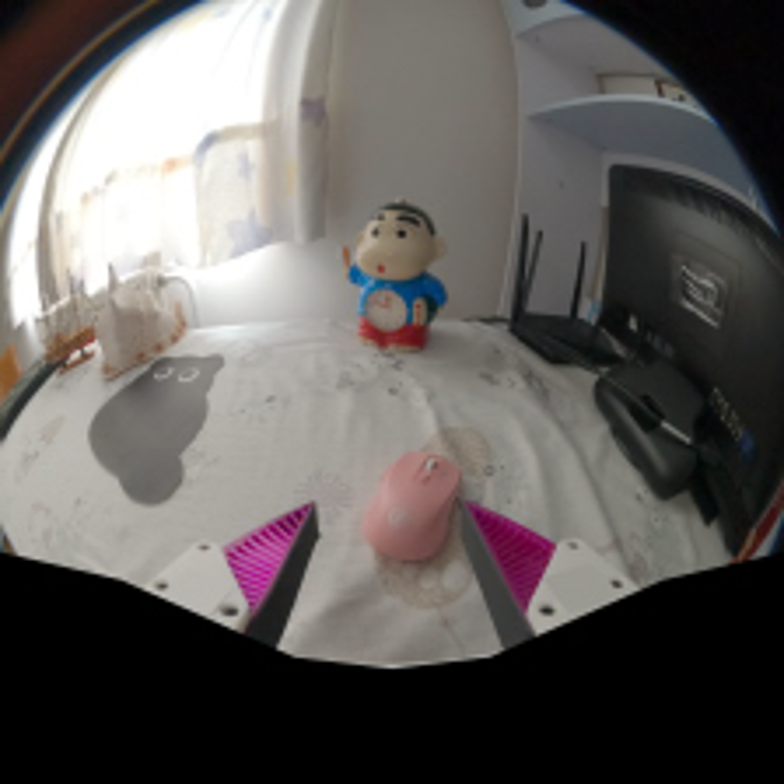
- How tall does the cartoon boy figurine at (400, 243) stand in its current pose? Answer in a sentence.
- I'd say 20.8 cm.
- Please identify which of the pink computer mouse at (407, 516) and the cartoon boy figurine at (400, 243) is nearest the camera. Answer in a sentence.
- The nearer one is the pink computer mouse.
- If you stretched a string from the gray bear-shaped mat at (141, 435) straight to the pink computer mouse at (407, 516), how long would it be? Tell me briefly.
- Around 33.1 cm, point to point.
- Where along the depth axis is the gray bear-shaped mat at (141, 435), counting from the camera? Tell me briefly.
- About 27.9 cm.
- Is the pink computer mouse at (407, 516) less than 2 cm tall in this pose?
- No.
